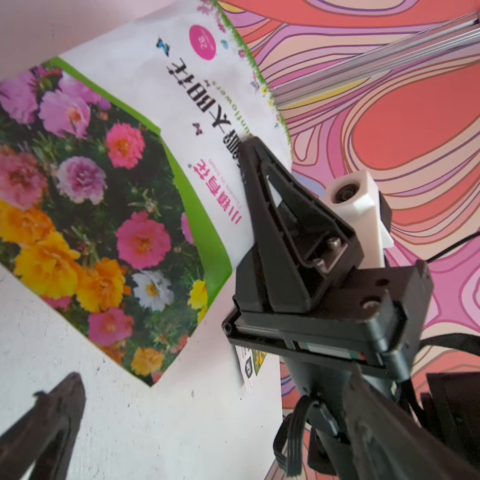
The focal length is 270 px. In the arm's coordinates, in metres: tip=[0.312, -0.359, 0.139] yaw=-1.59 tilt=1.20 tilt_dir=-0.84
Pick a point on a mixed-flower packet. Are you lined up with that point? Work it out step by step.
Mixed-flower packet: at (79, 165)
Spot straight below the gripper: (19, 356)
Offset right in the picture ≈ -0.039 m, after correcting for the viewing angle (in raw pixels, the point is right of the landing spot)
Offset up in the picture ≈ 0.069 m
Picture right, in the arm's axes = (cos(yaw), sin(yaw)) = (cos(-1.59), sin(-1.59)) = (-0.019, -1.000)
Picture up, in the arm's axes = (-sin(yaw), cos(yaw)) = (1.000, -0.019)
Move = offset right * picture right + offset up * picture up = -0.039 * (-0.019, -1.000) + 0.069 * (1.000, -0.019) = (0.070, 0.038) m
New position = tip + move = (0.312, -0.359) + (0.070, 0.038) = (0.382, -0.321) m
Length of the move = sqrt(0.070^2 + 0.038^2) = 0.080 m
Lined up (within 0.02 m)? 0.080 >= 0.02, so no
